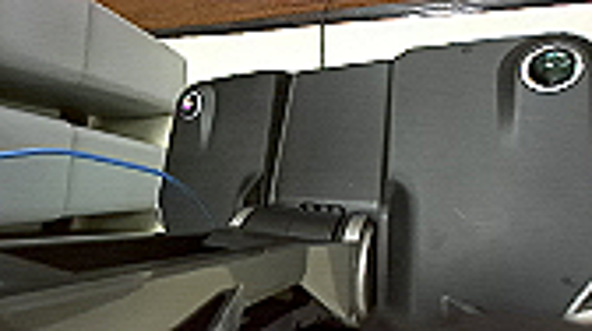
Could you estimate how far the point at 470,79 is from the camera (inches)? The point at 470,79 sits about 15.7 in away.
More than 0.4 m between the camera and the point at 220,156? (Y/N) Y
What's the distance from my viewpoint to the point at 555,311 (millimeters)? It's roughly 332 mm from the lens.
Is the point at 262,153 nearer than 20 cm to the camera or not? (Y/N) N
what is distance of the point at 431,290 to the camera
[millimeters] Somewhere near 372 mm.
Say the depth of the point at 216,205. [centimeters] I'd say 53.0 cm.
